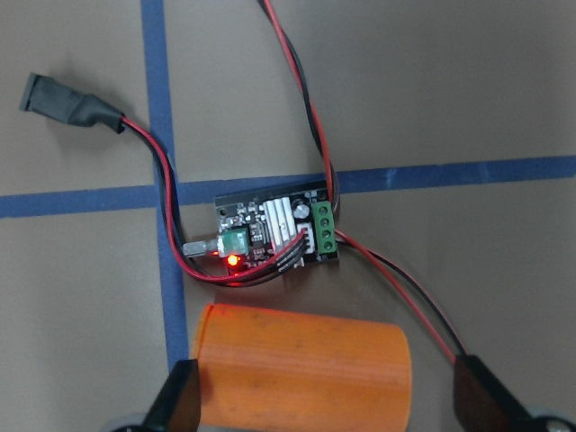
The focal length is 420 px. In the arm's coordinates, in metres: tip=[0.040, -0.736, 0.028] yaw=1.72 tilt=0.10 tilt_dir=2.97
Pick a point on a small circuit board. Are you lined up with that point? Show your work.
Small circuit board: pixel (261, 220)
Spot straight below the gripper: (322, 367)
Gap right in the picture ≈ -0.023 m
Gap up in the picture ≈ 0.055 m
Picture right, in the arm's axes = (cos(yaw), sin(yaw)) = (cos(1.72), sin(1.72)) = (-0.149, 0.989)
Picture up, in the arm's axes = (-sin(yaw), cos(yaw)) = (-0.989, -0.149)
Move = gap right · picture right + gap up · picture up = -0.023 · (-0.149, 0.989) + 0.055 · (-0.989, -0.149) = (-0.051, -0.031) m
New position = tip + move = (0.040, -0.736) + (-0.051, -0.031) = (-0.011, -0.767) m
Distance to move = √((-0.051)² + (-0.031)²) = 0.060 m
Lined up (within 0.02 m)? 0.060 ≥ 0.02, so no
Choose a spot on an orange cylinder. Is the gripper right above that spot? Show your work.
Orange cylinder: pixel (281, 371)
Spot straight below the gripper: (322, 367)
Gap right in the picture ≈ -0.016 m
Gap up in the picture ≈ 0.002 m
Picture right, in the arm's axes = (cos(yaw), sin(yaw)) = (cos(1.72), sin(1.72)) = (-0.149, 0.989)
Picture up, in the arm's axes = (-sin(yaw), cos(yaw)) = (-0.989, -0.149)
Move = gap right · picture right + gap up · picture up = -0.016 · (-0.149, 0.989) + 0.002 · (-0.989, -0.149) = (0.000, -0.016) m
New position = tip + move = (0.040, -0.736) + (0.000, -0.016) = (0.040, -0.752) m
Distance to move = √(0.000² + (-0.016)²) = 0.016 m
Lined up (within 0.02 m)? 0.016 < 0.02, so yes
